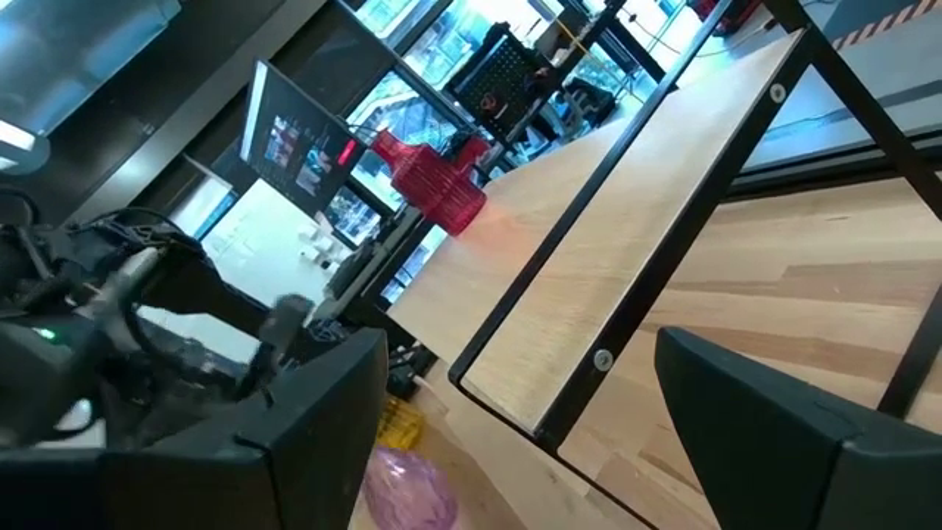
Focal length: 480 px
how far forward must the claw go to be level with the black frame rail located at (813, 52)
approximately 13.5 centimeters
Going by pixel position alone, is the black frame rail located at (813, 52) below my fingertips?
no
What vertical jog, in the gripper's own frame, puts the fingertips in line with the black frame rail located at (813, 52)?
up by 7.1 centimeters
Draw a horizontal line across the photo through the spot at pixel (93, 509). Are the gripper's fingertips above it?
yes
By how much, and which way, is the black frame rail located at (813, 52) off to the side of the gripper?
right by 13.7 centimeters
